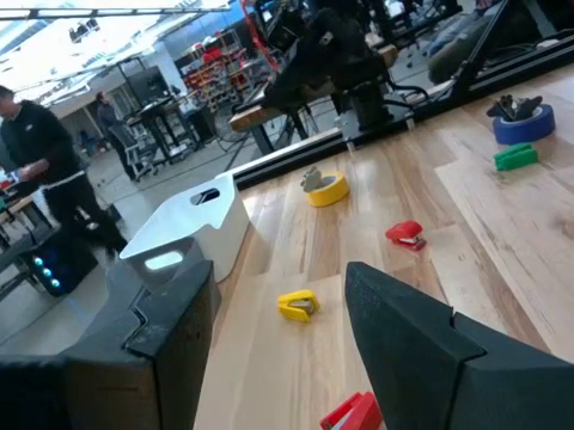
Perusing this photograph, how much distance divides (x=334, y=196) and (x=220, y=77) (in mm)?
4868

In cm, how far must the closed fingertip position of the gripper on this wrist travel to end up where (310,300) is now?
28.2

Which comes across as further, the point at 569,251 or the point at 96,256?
the point at 96,256

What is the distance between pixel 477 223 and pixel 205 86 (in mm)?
5027

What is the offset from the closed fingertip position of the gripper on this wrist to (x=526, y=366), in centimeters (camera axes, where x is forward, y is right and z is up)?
(-5.1, 3.5, -0.2)

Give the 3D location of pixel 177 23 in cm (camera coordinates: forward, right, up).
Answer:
(486.7, -140.9, 246.7)

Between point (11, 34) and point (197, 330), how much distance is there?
18.337 ft

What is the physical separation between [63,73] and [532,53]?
17.147ft

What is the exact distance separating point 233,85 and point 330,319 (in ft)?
16.478

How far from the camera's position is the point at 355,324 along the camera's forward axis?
10.0 centimetres

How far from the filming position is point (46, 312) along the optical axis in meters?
3.062

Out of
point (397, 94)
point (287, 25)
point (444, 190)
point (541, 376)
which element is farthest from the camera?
point (397, 94)

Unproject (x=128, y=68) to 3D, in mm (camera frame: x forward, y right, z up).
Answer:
(4872, -2064, 1909)

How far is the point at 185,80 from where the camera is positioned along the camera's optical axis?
4.936 m

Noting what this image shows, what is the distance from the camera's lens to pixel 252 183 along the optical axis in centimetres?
80.7

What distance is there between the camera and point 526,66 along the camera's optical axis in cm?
67.4

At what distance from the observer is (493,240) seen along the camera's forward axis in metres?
0.370

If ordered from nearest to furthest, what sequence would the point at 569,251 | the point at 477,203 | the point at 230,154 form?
the point at 569,251 → the point at 477,203 → the point at 230,154

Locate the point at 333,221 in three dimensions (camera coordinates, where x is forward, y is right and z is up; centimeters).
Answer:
(53.0, 6.0, -0.9)

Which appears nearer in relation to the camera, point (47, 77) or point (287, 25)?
point (287, 25)

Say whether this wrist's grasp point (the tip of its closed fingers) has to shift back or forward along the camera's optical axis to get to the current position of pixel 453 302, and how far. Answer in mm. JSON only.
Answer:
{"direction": "forward", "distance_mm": 216}

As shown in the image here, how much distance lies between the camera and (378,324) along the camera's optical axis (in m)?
0.088

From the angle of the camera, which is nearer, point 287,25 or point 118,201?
point 287,25

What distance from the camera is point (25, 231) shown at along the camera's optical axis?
10.983 feet

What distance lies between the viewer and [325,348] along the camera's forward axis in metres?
0.337

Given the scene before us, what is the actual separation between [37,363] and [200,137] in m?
5.325

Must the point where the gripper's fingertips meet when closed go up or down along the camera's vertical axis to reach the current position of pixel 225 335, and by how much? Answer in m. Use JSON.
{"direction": "down", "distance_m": 0.109}
